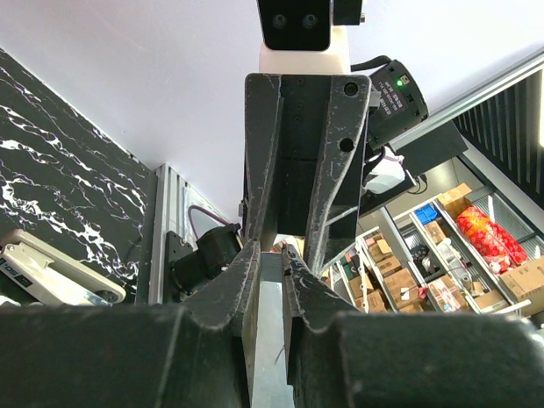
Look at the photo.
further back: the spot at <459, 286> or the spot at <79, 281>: spot at <459, 286>
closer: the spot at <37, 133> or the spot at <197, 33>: spot at <37, 133>
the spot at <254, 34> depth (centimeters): 64.6
